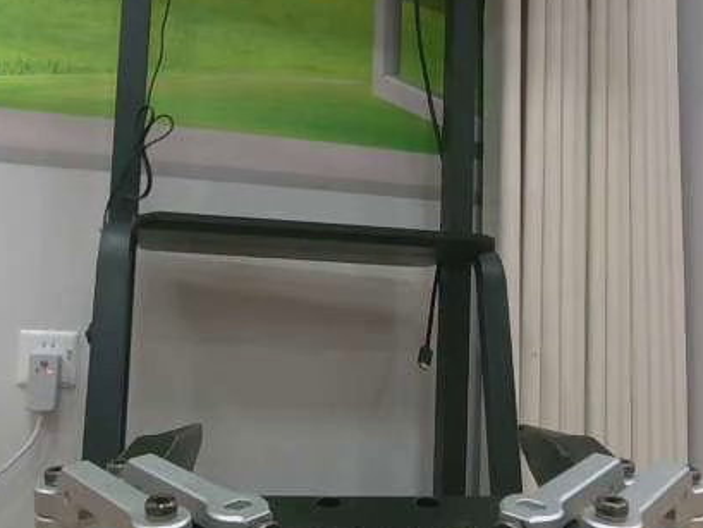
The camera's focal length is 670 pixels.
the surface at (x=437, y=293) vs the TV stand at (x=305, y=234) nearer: the TV stand at (x=305, y=234)
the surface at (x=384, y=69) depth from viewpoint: 48.2 inches
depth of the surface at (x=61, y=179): 41.0 inches
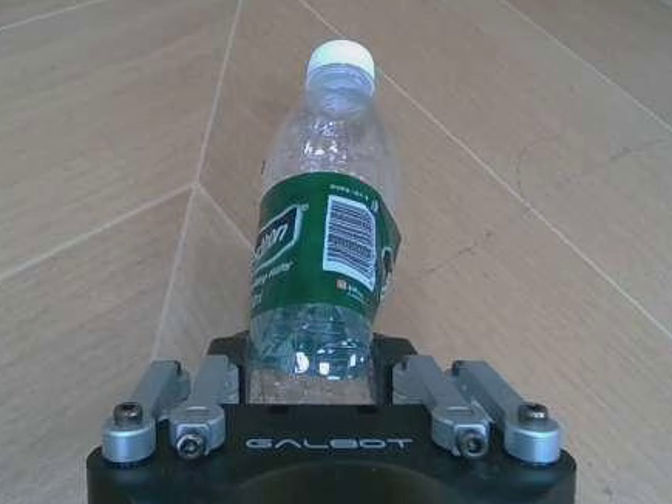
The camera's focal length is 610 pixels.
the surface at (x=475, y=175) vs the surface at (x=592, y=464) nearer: the surface at (x=592, y=464)
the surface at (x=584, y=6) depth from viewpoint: 18.1 inches
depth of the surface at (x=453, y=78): 15.0 inches
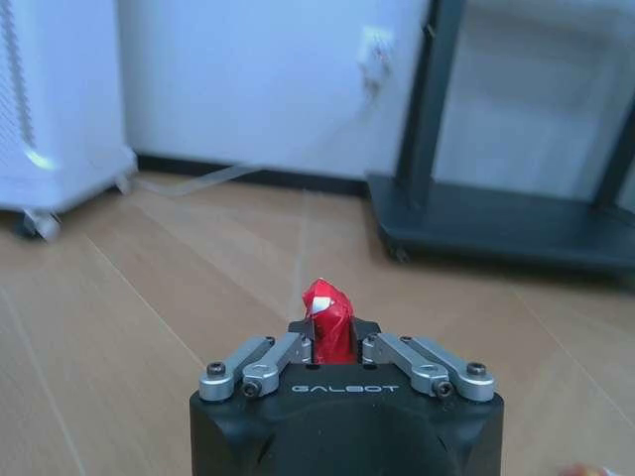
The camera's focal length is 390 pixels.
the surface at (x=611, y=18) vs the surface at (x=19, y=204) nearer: the surface at (x=19, y=204)
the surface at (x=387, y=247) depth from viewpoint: 32.7 inches
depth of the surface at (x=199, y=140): 42.3 inches
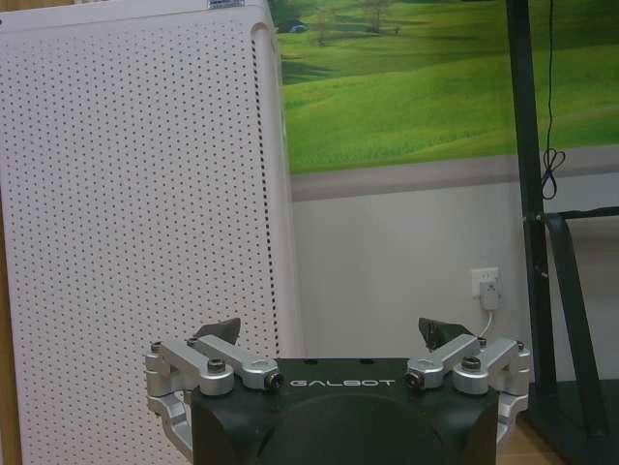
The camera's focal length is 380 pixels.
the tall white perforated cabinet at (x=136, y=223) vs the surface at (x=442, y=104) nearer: the tall white perforated cabinet at (x=136, y=223)
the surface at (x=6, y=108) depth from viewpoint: 28.9 inches
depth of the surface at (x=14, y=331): 29.1 inches
